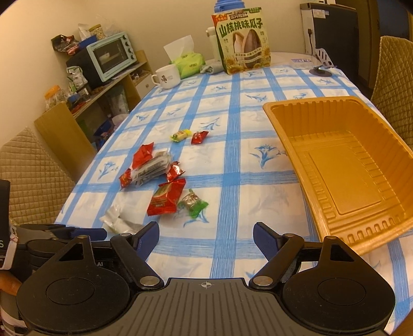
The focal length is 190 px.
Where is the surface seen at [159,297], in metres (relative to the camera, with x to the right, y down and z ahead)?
(-0.014, 0.035, 0.049)

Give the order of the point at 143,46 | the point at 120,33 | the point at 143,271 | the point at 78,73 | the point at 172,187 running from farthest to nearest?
the point at 143,46 → the point at 120,33 → the point at 78,73 → the point at 172,187 → the point at 143,271

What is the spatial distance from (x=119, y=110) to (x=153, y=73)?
1.454 ft

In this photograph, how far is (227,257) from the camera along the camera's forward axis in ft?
0.721

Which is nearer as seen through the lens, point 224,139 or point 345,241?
point 345,241

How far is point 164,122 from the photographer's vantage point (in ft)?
1.631

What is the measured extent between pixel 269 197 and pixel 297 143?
0.416 ft

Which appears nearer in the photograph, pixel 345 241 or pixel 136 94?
pixel 345 241

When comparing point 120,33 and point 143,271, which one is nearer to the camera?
point 143,271

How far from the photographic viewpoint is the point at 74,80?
958mm

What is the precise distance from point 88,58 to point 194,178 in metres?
1.176

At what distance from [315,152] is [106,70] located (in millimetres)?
1305

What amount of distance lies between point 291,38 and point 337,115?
112.9 cm

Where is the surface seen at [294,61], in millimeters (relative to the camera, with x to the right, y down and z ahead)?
(327, -430, 562)

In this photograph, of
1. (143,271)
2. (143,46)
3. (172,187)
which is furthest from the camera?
(143,46)

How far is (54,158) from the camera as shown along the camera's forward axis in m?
0.982

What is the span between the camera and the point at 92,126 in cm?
125.7

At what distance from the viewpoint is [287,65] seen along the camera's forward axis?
61.2 centimetres

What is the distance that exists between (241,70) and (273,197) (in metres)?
0.573

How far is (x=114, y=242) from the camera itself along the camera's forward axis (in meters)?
0.082

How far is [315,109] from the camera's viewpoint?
0.964ft

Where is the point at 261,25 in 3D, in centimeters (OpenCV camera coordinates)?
(19.8, -54.8, 50.9)

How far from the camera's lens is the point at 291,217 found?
0.757 feet
